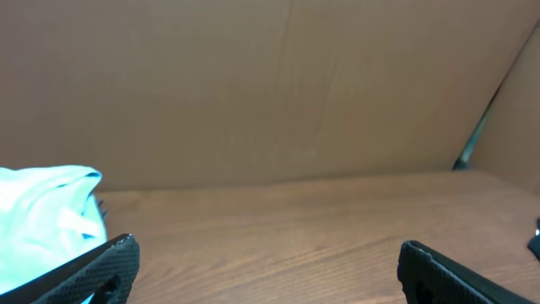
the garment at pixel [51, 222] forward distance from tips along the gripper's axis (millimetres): 174
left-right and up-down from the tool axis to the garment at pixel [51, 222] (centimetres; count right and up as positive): -25.3, -13.8
